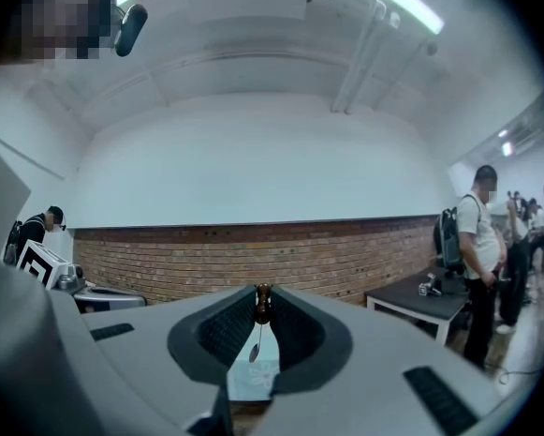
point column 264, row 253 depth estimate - 1119 mm
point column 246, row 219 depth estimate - 1031 mm
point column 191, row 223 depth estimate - 989 mm
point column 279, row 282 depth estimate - 1073 mm
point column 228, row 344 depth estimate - 61 mm
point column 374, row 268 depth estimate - 1150 mm
